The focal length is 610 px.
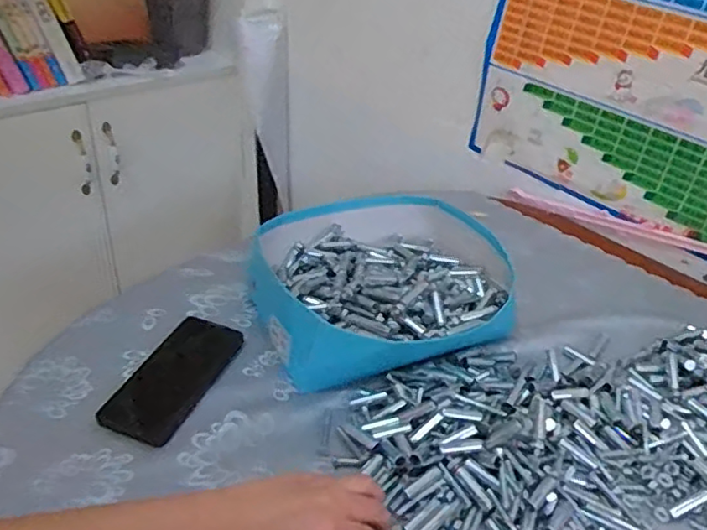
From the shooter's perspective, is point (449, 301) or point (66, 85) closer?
point (449, 301)

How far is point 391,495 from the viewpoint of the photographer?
53.9 centimetres

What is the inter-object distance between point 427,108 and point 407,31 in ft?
0.535

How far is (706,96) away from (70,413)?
2.764 feet

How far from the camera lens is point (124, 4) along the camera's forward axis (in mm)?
1228

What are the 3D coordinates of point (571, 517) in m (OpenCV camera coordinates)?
(0.188, 0.218, 0.528)

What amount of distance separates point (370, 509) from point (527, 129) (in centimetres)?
71.9

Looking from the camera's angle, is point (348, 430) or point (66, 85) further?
point (66, 85)

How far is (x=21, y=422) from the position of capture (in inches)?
22.78

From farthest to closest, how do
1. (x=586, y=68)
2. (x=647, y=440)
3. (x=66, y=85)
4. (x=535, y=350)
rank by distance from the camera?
(x=66, y=85), (x=586, y=68), (x=535, y=350), (x=647, y=440)

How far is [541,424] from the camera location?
1.913 feet

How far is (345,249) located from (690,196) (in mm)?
498

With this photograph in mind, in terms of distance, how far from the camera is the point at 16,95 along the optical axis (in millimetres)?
1136

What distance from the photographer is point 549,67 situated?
93.1cm

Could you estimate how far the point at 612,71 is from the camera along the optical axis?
34.33 inches

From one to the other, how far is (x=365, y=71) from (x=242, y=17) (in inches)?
11.88

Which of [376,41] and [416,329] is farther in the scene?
[376,41]

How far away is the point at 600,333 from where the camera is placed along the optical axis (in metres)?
0.750

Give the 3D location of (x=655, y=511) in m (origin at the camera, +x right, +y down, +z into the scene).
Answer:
(0.272, 0.222, 0.550)

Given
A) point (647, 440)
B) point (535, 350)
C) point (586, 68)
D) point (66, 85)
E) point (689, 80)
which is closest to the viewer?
point (647, 440)

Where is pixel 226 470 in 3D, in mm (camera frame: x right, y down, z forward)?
(-117, 189, 562)

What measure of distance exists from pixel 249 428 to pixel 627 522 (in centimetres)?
35.6

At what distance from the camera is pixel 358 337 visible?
0.629 m
